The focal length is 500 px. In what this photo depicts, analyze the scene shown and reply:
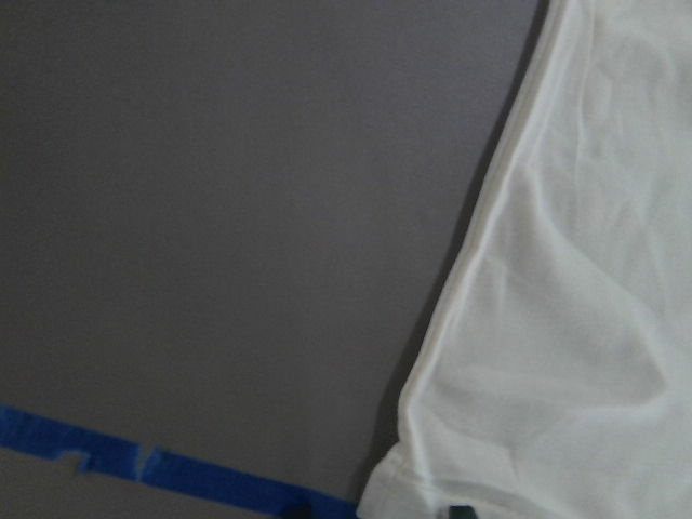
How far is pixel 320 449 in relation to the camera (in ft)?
0.499

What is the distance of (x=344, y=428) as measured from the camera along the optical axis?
154 millimetres

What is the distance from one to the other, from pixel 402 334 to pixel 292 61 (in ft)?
0.291

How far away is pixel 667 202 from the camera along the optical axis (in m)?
0.181

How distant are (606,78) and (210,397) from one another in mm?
166

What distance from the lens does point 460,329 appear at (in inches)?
6.36

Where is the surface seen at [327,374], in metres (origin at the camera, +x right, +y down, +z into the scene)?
(-0.006, 0.034, 0.152)

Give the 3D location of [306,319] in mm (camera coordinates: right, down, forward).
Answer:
(-12, 17, 150)

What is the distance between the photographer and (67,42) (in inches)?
5.19

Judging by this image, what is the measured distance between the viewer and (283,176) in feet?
0.483

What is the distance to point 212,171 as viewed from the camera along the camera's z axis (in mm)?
142

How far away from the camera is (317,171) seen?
15.0 centimetres

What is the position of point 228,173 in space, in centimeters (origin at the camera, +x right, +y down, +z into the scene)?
(-3.4, -2.5, 14.3)

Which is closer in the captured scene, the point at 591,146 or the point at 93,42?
the point at 93,42

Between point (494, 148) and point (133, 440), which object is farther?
point (494, 148)

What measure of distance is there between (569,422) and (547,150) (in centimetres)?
9.3

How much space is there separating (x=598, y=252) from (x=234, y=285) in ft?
0.404

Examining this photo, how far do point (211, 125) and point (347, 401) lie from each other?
90 mm

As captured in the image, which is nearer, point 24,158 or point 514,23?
point 24,158

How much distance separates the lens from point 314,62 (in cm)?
14.8

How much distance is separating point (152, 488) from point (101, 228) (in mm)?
73
